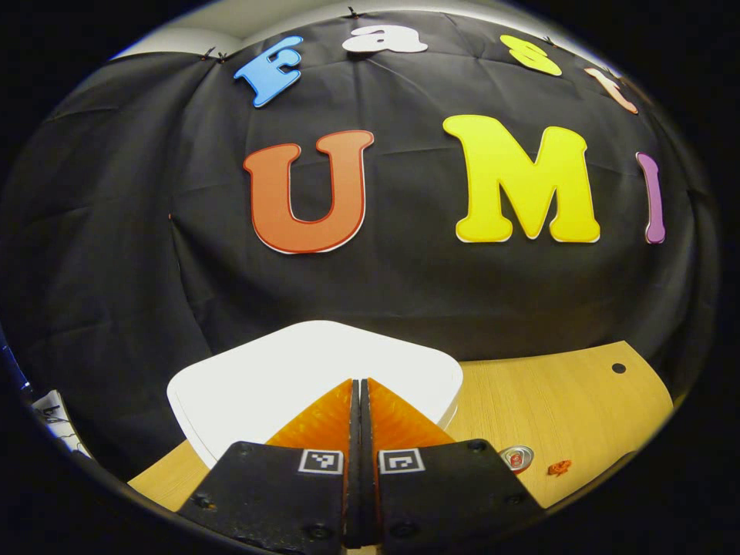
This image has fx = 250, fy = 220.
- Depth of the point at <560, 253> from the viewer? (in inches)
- Close to 15.9 in.
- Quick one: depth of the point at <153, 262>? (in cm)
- 44.3 cm from the camera.
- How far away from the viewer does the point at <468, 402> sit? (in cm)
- 42.5 cm.
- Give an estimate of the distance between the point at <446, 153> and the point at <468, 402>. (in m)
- Approximately 0.573 m.
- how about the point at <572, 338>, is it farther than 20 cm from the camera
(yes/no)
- Yes
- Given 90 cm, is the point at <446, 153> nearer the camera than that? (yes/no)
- Yes
